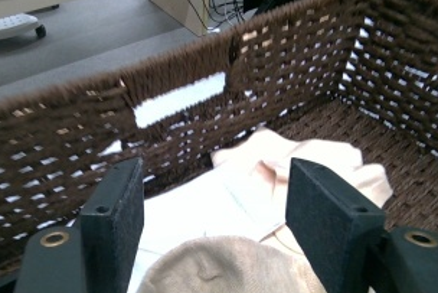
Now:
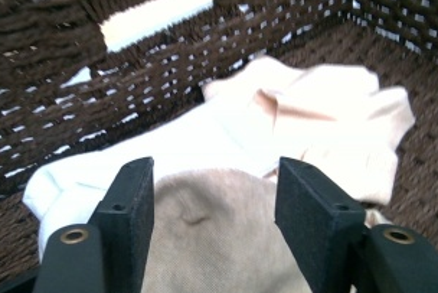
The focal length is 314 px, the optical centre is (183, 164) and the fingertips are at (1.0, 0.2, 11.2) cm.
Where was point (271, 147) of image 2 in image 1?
[271, 213]
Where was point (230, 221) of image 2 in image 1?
[239, 280]
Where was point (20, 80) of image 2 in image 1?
[67, 151]
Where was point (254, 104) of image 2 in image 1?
[256, 173]
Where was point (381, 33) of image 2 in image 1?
[363, 112]
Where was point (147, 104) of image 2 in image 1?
[164, 168]
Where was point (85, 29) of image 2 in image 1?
[123, 113]
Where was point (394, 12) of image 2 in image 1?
[373, 96]
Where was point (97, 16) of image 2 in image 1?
[132, 103]
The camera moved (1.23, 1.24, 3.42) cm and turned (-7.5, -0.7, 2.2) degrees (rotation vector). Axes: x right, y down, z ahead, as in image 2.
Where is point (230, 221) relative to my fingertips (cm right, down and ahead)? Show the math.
In image 1: (239, 280)
Lens distortion: small
With the camera's turn undone = (239, 280) rotated by (7.5, 0.7, -2.2) degrees = (244, 233)
Shift in x = 244 - 230 = 14 px
Pixels from centre = 244 - 183 = 61 px
Depth = (focal length · move right - pixels from centre · move ahead) / shift = (314 · 1.23 - 61 · 3.42) / 14 = (386.22 - 208.62) / 14 = 177.6 / 14 = 12.7 cm
Right of the camera = (x - centre x) · depth / focal length = (230 - 183) · 12.7 / 314 = 1.9 cm
Down from the camera = (y - centre y) · depth / focal length = (221 - 164) · 12.7 / 314 = 2.3 cm
From the fingertips = (right, down, depth) - fingertips = (1.9, 2.3, 12.7) - (1.0, 0.2, 11.2) = (0.9, 2.1, 1.5) cm
Between the fingers? no
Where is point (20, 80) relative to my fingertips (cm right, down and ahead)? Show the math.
In image 1: (67, 151)
Lens distortion: small
With the camera's turn undone = (67, 151) rotated by (7.5, 0.7, -2.2) degrees = (69, 114)
Shift in x = 69 - 20 = 49 px
Pixels from centre = 69 - 183 = -114 px
Depth = (focal length · move right - pixels from centre · move ahead) / shift = (314 · 1.23 - (-114) · 3.42) / 49 = (386.22 - (-389.88)) / 49 = 776.1 / 49 = 15.8 cm
Right of the camera = (x - centre x) · depth / focal length = (20 - 183) · 15.8 / 314 = -8.2 cm
Down from the camera = (y - centre y) · depth / focal length = (80 - 164) · 15.8 / 314 = -4.2 cm
From the fingertips = (right, down, depth) - fingertips = (-8.2, -4.2, 15.8) - (1.0, 0.2, 11.2) = (-9.2, -4.4, 4.6) cm
Between the fingers? no
